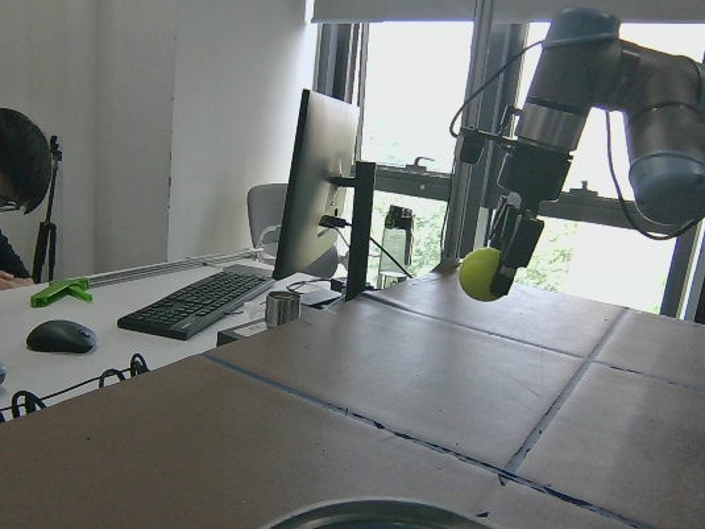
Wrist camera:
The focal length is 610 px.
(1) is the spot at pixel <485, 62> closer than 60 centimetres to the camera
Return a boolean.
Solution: False
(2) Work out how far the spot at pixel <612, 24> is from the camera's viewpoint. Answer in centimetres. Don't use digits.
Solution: Sixty-five centimetres
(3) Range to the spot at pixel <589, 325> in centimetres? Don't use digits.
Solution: One hundred ten centimetres
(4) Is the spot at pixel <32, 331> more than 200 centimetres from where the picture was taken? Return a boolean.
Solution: False
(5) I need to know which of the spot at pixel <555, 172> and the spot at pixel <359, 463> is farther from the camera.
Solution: The spot at pixel <555, 172>
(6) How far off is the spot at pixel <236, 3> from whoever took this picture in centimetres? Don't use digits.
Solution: Two hundred forty-four centimetres
